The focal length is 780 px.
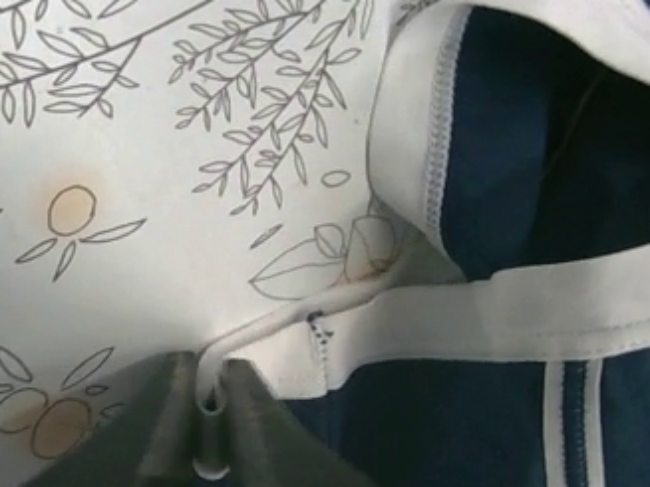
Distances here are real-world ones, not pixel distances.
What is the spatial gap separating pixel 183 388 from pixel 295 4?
0.219 ft

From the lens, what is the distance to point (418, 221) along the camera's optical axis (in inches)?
6.53

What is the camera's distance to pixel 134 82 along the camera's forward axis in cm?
11.7

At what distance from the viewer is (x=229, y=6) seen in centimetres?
12.4

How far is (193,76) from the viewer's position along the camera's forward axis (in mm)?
124

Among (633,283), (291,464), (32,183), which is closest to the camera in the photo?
(291,464)

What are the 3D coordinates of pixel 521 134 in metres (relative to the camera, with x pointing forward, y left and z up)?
(0.161, -0.038, 0.021)

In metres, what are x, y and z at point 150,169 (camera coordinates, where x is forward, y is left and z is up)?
(0.126, 0.029, 0.012)

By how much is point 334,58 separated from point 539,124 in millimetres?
45

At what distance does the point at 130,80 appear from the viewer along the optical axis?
0.383 ft

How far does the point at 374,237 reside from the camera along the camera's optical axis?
17.2 cm

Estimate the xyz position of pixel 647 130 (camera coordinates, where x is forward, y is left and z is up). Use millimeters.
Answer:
(177, -68, 24)

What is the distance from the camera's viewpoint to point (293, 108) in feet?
0.47

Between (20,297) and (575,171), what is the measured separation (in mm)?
121

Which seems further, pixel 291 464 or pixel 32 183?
pixel 32 183

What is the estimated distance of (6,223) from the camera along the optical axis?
0.365ft

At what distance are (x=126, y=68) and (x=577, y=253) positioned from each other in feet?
0.35

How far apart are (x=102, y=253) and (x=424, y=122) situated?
0.07 m

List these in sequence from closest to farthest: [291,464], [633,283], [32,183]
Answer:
[291,464]
[32,183]
[633,283]

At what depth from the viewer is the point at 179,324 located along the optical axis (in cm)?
14.4

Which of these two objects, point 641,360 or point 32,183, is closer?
point 32,183

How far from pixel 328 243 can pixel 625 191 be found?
0.06m
